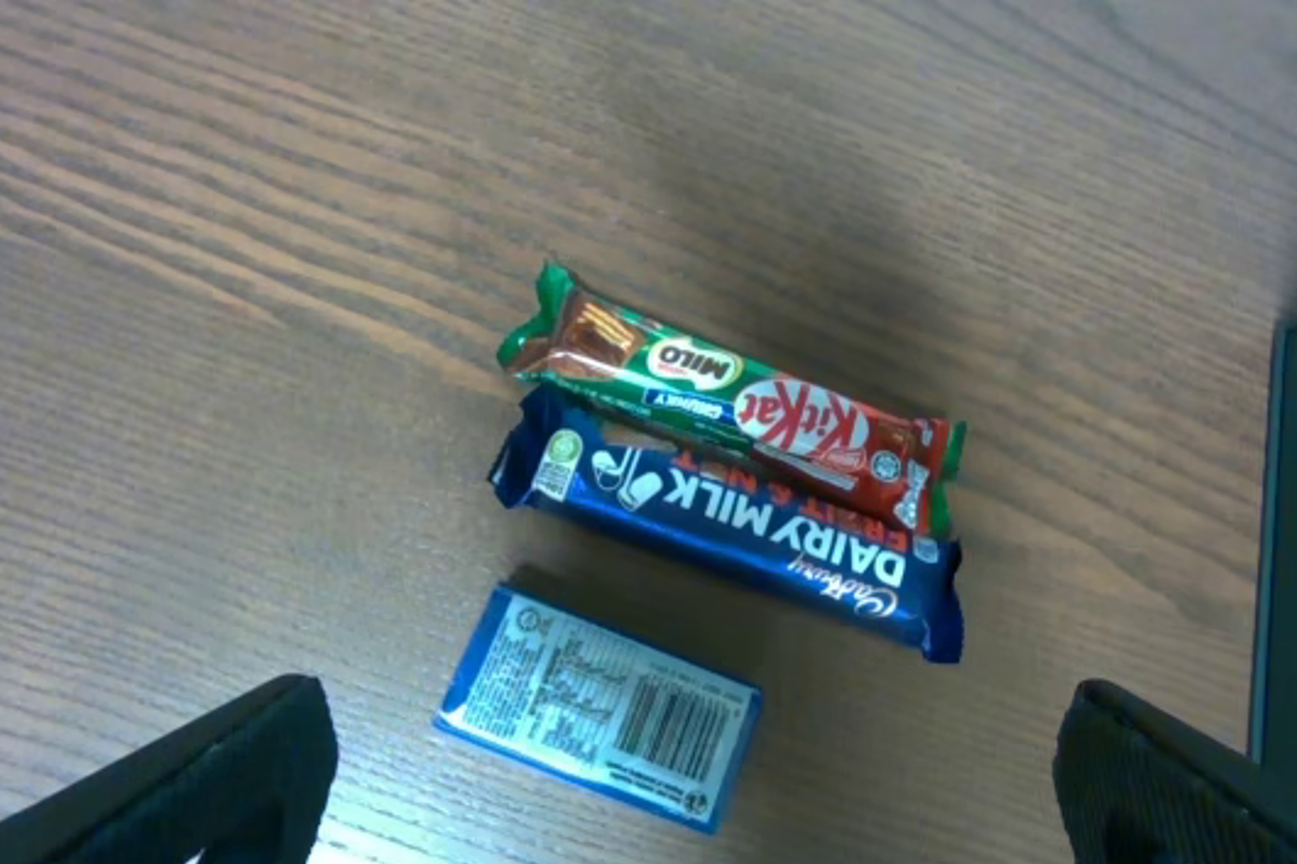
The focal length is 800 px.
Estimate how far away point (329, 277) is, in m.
0.240
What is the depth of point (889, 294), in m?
0.272
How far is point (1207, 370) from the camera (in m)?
0.287
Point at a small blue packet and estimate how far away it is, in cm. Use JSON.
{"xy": [571, 698], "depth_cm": 19.9}
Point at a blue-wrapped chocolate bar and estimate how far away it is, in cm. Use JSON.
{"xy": [588, 468], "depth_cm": 22.2}
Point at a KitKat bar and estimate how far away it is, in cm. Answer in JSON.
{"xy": [874, 461], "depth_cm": 23.3}
